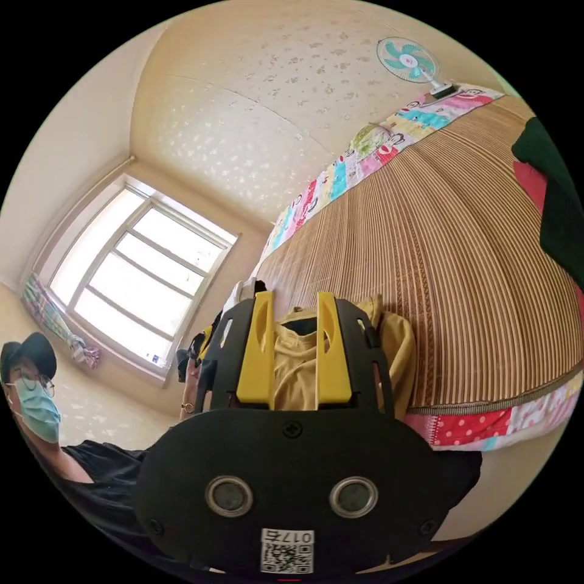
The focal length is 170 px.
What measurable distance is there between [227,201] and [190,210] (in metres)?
0.56

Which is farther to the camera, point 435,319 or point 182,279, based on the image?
point 182,279

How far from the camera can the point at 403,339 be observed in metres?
0.26

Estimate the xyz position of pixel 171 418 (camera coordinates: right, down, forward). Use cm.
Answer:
(-146.3, 147.7, 144.9)

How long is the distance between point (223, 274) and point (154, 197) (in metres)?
1.82

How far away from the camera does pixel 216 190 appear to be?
2069 mm

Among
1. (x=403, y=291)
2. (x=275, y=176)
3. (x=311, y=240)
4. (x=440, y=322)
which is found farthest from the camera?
(x=275, y=176)

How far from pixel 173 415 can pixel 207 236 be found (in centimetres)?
256.9

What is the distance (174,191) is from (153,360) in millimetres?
2430

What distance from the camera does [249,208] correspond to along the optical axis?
2.26m

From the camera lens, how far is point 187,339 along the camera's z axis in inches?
72.86

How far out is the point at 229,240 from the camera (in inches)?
95.69

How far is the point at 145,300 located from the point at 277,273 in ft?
6.71

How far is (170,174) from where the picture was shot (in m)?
1.87

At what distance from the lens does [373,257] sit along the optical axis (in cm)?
47.0

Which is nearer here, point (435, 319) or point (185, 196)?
point (435, 319)

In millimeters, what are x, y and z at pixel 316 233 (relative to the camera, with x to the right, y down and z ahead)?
(141, -358, 913)

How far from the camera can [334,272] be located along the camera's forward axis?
59.8cm

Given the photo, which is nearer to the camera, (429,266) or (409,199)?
(429,266)

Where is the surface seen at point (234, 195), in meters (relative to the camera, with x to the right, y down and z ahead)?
(-0.805, -1.443, 2.103)

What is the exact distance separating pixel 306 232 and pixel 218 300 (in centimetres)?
154.2

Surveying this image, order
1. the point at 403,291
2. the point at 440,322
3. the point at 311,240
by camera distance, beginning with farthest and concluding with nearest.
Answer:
the point at 311,240 > the point at 403,291 > the point at 440,322

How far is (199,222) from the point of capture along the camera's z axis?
2259 millimetres
